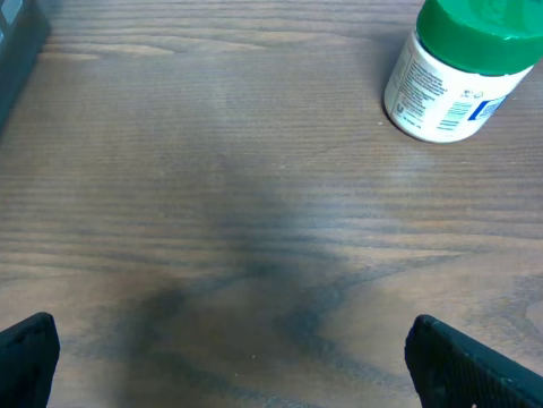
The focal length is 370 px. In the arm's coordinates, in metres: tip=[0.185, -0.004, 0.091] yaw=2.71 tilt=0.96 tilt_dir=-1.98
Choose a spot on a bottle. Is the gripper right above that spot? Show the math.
Bottle: pixel (479, 41)
Spot straight below the gripper: (233, 370)
Offset right in the image: about 0.123 m
Offset up in the image: about 0.140 m
Image right, in the arm's axes = (cos(yaw), sin(yaw)) = (cos(2.71), sin(2.71)) = (-0.908, 0.418)
Image up, in the arm's axes = (-sin(yaw), cos(yaw)) = (-0.418, -0.908)
Move = offset right * image right + offset up * image up = 0.123 * (-0.908, 0.418) + 0.140 * (-0.418, -0.908) = (-0.170, -0.076) m
Goal = tip + move = (0.185, -0.004) + (-0.170, -0.076) = (0.015, -0.080) m
Length of the move = sqrt((-0.170)^2 + (-0.076)^2) = 0.186 m
Lined up (within 0.02 m)? 0.186 >= 0.02, so no
